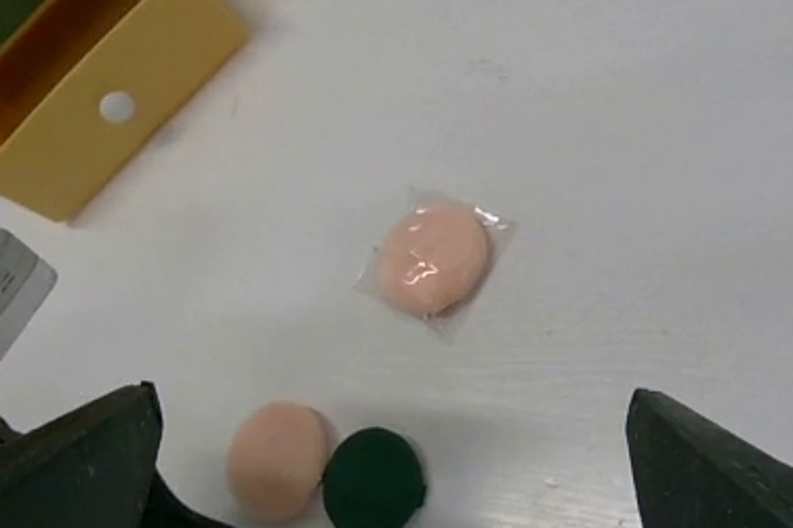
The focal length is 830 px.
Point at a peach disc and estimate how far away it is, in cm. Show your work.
Position in the image: (280, 461)
Endpoints: (252, 518), (300, 403)
Span in the image = sqrt((300 - 252)**2 + (518 - 403)**2) = 125 px
True span ~ 6.0 cm
Depth = focal length * true span / span in the image = 830 * 6.0 / 125 = 39.8 cm
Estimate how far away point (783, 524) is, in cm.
8.4
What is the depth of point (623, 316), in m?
0.36
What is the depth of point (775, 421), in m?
0.32
